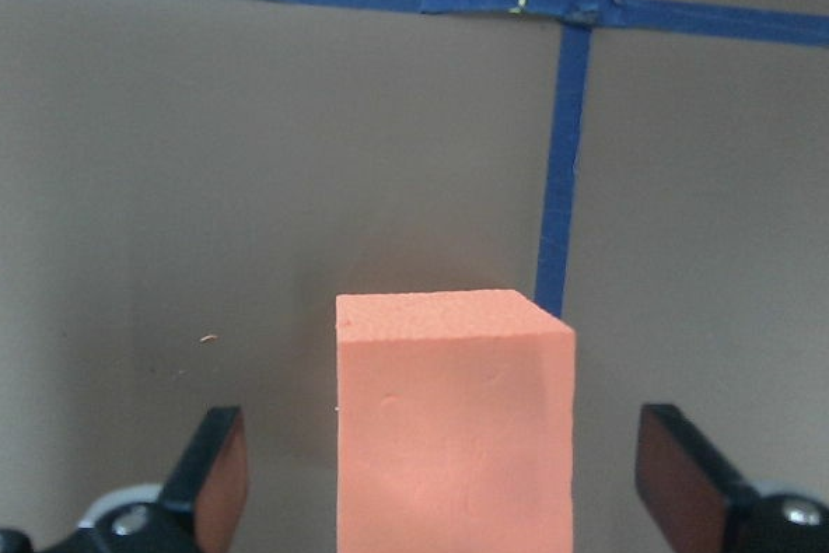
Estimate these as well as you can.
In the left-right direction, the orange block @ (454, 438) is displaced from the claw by 0.4 cm to the right.
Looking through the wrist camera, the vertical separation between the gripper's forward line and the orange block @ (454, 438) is 0.3 cm down.
